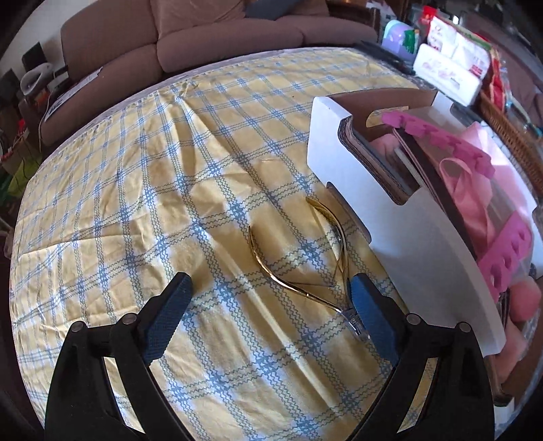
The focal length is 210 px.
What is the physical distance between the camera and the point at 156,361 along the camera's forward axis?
0.290ft

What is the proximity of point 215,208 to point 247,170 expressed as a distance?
0.129 ft

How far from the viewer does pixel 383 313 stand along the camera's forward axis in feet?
0.23

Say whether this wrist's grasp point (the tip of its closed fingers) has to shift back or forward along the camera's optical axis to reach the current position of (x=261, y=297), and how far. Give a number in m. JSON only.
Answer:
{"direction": "back", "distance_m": 0.022}

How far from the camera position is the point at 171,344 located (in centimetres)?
9.4

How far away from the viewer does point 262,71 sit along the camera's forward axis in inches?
9.98

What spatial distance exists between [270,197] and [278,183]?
14 mm

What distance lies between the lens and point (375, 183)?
3.59 inches

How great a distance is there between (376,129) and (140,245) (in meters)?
0.20

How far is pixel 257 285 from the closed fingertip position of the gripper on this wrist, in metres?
0.02

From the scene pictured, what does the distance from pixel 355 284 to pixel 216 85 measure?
0.898 feet

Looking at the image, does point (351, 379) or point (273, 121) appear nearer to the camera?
point (351, 379)

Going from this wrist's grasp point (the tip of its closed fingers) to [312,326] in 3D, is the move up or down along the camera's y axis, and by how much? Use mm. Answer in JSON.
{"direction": "down", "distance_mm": 23}

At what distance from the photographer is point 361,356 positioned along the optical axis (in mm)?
89

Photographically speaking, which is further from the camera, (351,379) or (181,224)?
(181,224)

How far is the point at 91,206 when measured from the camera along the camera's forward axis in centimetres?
14.2

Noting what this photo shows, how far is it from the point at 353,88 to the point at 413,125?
162 millimetres

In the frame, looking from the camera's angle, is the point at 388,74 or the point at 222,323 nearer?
the point at 222,323

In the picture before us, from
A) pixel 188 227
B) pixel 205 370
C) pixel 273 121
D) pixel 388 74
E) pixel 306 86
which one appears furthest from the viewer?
pixel 388 74

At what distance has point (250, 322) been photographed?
0.10m

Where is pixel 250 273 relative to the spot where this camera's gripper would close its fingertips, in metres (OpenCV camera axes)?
(-0.011, -0.004, -0.015)

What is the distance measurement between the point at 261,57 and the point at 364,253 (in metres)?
0.37

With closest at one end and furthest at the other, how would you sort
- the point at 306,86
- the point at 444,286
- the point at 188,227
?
the point at 444,286 → the point at 188,227 → the point at 306,86

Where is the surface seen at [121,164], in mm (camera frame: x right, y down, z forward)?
(-149, -55, 166)

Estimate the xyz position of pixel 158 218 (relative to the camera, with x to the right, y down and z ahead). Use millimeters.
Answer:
(-79, 0, 134)

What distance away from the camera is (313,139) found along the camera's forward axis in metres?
0.13

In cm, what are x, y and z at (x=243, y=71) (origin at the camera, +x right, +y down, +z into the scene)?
(-3.9, -22.0, 25.5)
